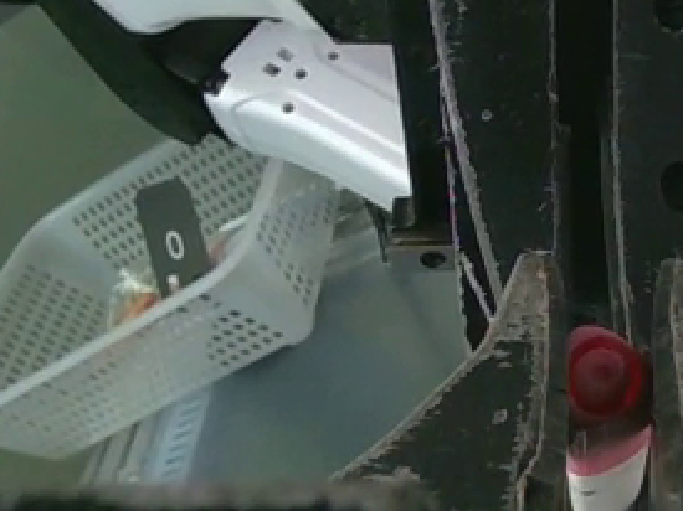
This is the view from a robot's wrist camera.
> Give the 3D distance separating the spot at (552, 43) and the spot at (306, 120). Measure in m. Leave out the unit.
0.341
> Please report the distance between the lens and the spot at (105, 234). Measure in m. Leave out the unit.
1.041
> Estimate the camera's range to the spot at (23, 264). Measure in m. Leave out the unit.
1.059
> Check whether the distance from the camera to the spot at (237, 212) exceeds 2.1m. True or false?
false
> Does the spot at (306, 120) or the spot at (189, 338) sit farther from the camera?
spot at (189, 338)
